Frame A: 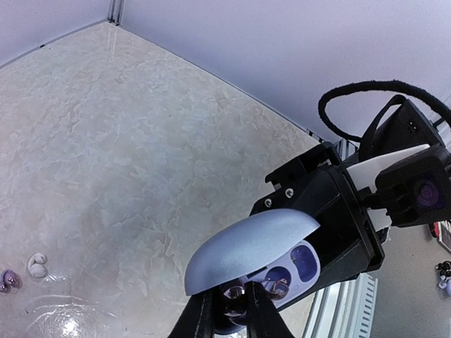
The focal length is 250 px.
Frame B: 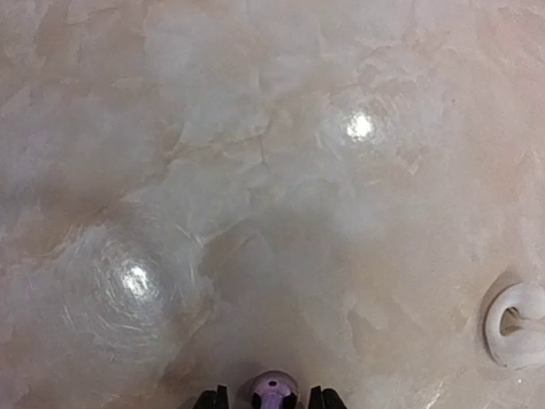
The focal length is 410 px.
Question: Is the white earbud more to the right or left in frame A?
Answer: left

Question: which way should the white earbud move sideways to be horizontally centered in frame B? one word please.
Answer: left

